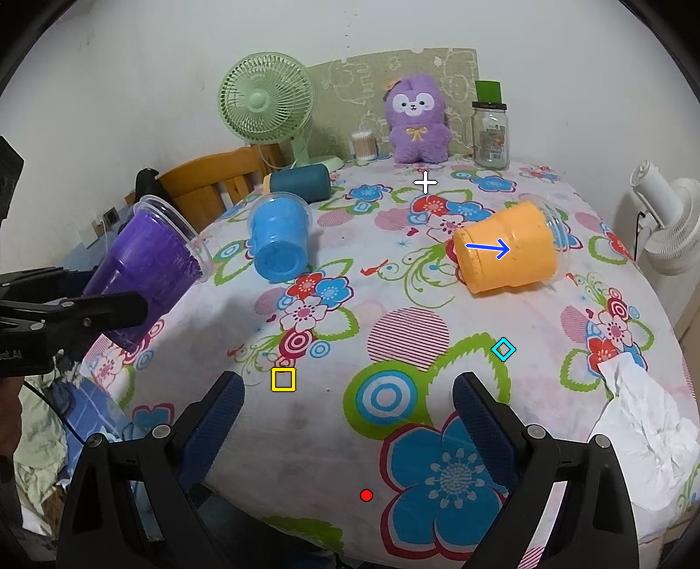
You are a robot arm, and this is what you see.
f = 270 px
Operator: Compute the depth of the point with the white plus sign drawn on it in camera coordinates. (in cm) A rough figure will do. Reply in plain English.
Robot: That's 41 centimetres.
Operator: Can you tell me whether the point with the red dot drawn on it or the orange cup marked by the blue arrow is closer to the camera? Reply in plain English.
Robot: The point with the red dot drawn on it is nearer the lens.
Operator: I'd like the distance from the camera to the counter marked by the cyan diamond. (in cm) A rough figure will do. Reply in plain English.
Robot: The counter marked by the cyan diamond sits about 16 centimetres away.
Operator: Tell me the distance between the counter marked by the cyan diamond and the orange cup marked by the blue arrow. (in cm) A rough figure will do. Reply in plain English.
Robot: 7 centimetres or so.
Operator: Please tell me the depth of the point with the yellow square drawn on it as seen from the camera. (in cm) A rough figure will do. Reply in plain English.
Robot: That's 18 centimetres.
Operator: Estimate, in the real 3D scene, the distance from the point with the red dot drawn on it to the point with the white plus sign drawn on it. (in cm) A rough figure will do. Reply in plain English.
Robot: roughly 44 centimetres
